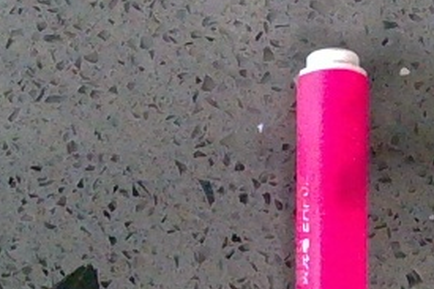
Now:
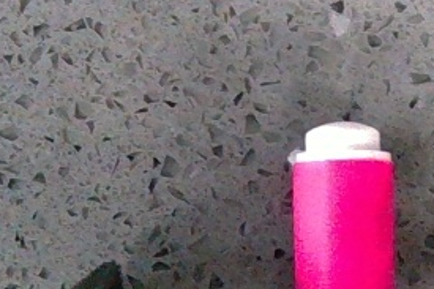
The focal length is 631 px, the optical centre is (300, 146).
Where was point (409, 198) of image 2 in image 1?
[380, 109]
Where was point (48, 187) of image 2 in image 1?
[119, 96]
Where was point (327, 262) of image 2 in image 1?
[320, 140]
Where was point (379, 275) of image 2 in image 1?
[356, 152]
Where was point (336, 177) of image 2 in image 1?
[327, 81]
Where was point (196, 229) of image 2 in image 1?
[226, 128]
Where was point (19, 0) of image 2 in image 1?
out of view
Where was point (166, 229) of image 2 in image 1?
[204, 128]
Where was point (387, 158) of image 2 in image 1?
[364, 73]
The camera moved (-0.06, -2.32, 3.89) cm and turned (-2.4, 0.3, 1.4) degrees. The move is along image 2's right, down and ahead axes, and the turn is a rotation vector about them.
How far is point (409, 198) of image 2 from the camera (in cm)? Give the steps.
In image 1: (380, 109)
Lens distortion: small
With the camera's turn undone = (380, 109) rotated by (2.4, -0.3, -1.4) degrees = (376, 81)
Shift in y = 81 − 198 = -117 px
Pixels from centre = 81 − 146 = -65 px
Depth = (focal length × move down − pixels from centre × move ahead) ÷ shift = (631 × (-2.32) − (-65) × 3.89) ÷ (-117) = (-1463.92 − (-252.85)) ÷ (-117) = -1211.07 ÷ (-117) = 10.4 cm
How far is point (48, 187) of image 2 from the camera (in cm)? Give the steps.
In image 1: (119, 96)
Lens distortion: small
With the camera's turn undone = (119, 96) rotated by (2.4, -0.3, -1.4) degrees = (113, 74)
Shift in y = 74 − 187 = -113 px
Pixels from centre = 74 − 146 = -72 px
Depth = (focal length × move down − pixels from centre × move ahead) ÷ shift = (631 × (-2.32) − (-72) × 3.89) ÷ (-113) = (-1463.92 − (-280.08)) ÷ (-113) = -1183.84 ÷ (-113) = 10.5 cm
